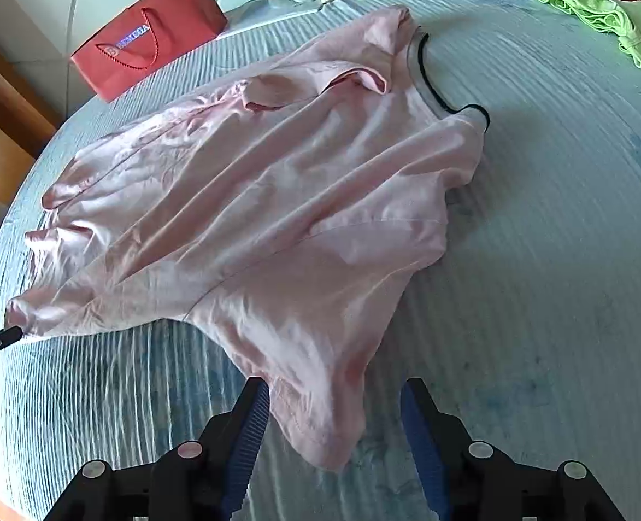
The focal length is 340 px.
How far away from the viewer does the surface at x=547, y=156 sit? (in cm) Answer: roughly 16.9 centimeters
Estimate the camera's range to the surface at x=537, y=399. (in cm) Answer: roughly 11.5 centimeters
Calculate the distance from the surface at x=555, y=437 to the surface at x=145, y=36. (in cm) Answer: roughly 66.7 centimeters
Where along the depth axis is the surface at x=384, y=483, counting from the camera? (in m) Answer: roughly 0.120 meters
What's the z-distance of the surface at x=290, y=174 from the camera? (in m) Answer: roughly 0.209 meters
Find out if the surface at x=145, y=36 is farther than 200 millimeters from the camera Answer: yes
